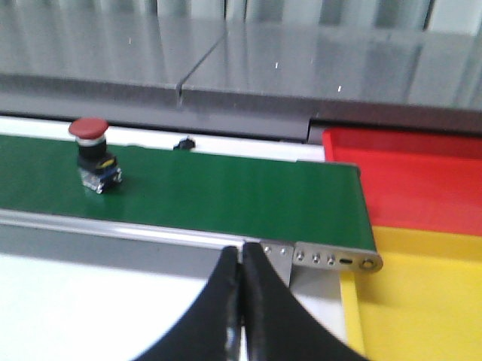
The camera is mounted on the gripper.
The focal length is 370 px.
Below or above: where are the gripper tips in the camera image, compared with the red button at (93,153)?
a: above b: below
b
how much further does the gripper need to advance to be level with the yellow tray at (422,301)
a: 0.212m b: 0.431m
a
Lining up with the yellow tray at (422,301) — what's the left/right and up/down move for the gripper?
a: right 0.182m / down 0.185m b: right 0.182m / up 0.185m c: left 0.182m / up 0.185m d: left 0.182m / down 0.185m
a
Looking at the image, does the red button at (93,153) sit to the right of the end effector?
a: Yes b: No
b
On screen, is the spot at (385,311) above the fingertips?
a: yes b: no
b
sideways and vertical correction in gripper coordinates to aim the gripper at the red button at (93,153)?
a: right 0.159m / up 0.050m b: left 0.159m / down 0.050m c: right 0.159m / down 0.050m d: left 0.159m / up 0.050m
b
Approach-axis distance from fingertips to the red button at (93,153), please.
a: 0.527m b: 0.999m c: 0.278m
c
